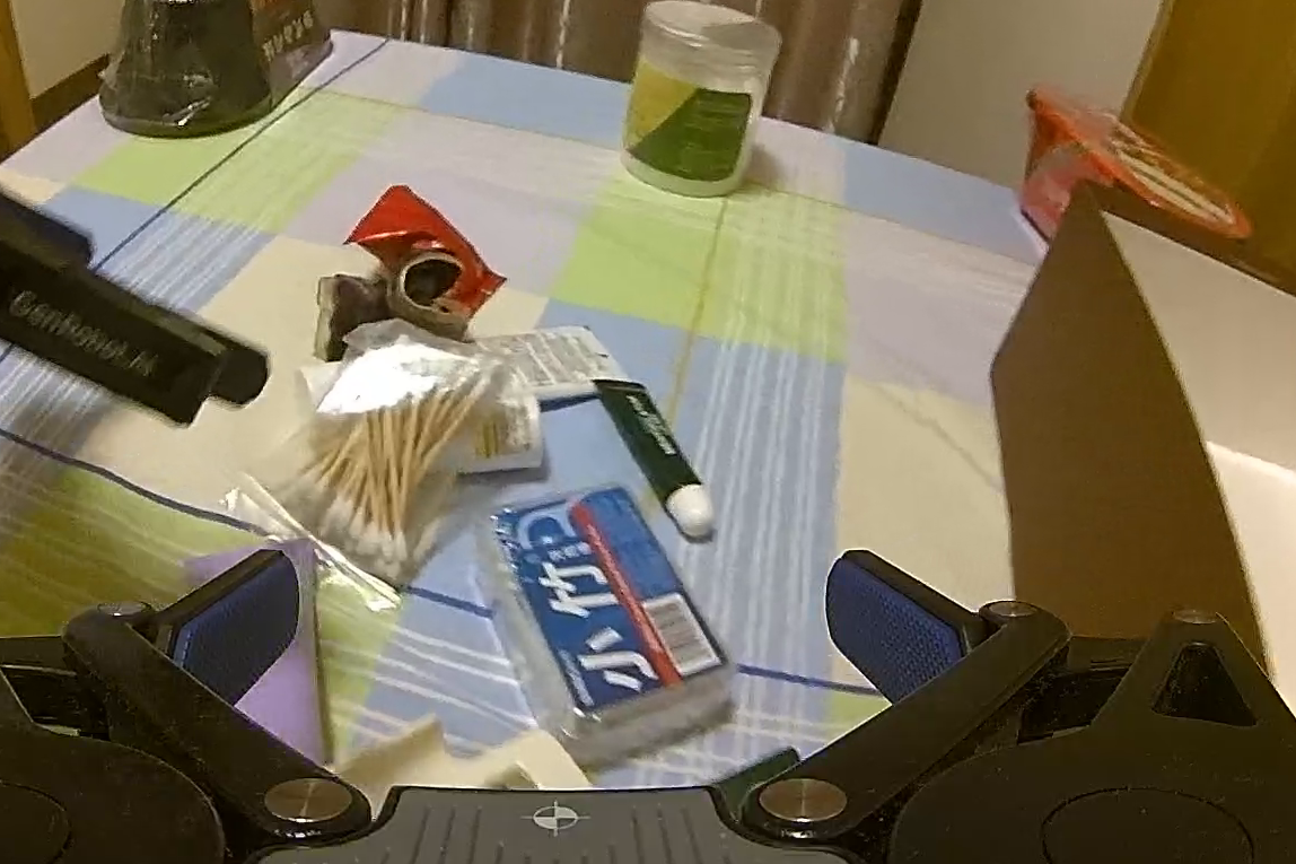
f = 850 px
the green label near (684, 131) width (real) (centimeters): 7
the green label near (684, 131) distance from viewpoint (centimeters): 47
